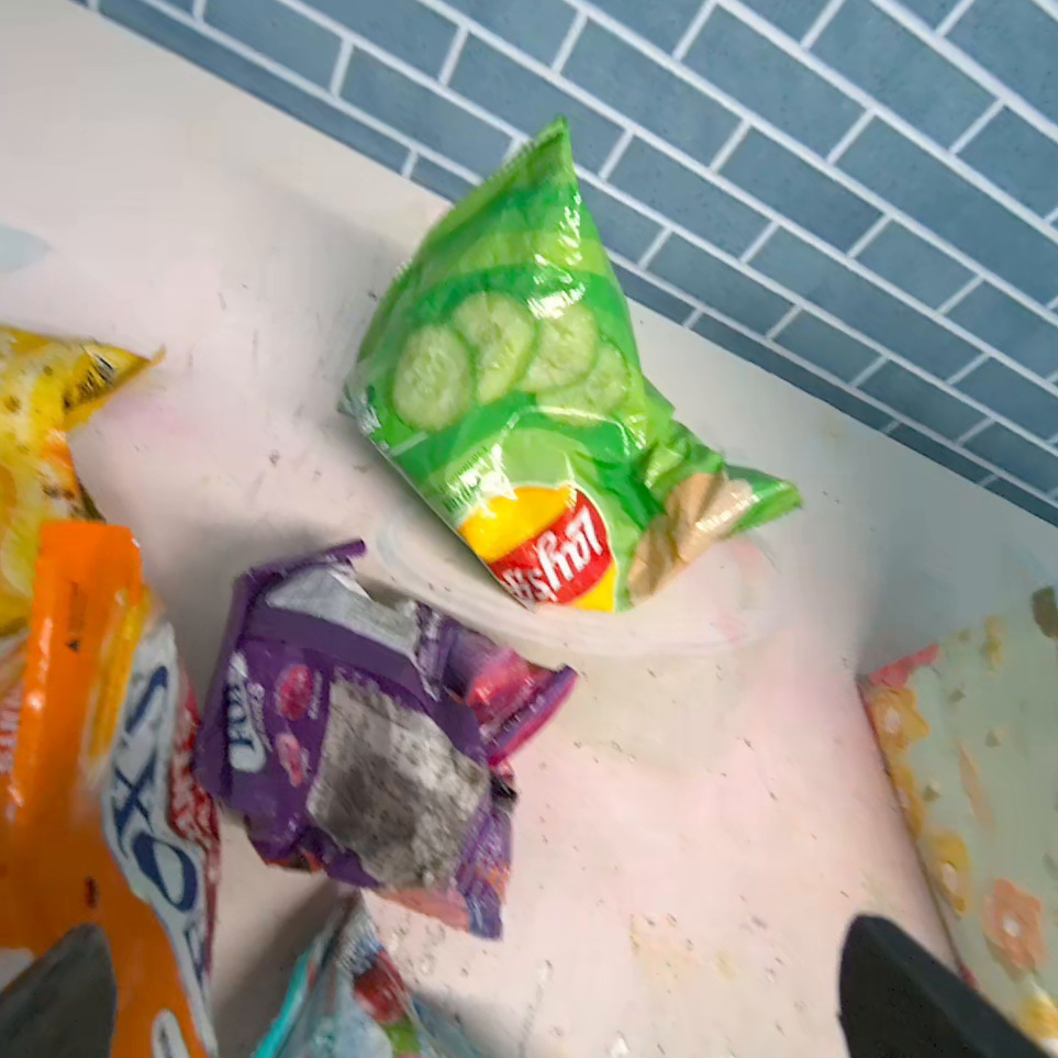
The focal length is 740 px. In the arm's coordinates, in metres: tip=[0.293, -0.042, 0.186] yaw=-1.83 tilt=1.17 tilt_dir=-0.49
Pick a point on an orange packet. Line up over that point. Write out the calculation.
Orange packet: at (84, 755)
Spot straight below the gripper: (200, 1027)
Gap right in the image ≈ -0.051 m
Gap up in the image ≈ 0.033 m
Image right, in the arm's axes = (cos(yaw), sin(yaw)) = (cos(-1.83), sin(-1.83)) = (-0.256, -0.967)
Image up, in the arm's axes = (-sin(yaw), cos(yaw)) = (0.967, -0.256)
Move = gap right × image right + gap up × image up = -0.051 × (-0.256, -0.967) + 0.033 × (0.967, -0.256) = (0.045, 0.041) m
Goal = tip + move = (0.293, -0.042) + (0.045, 0.041) = (0.338, -0.001) m
Distance to move = √(0.045² + 0.041²) = 0.061 m
Lined up to begin with (within 0.02 m)? 0.061 ≥ 0.02, so no
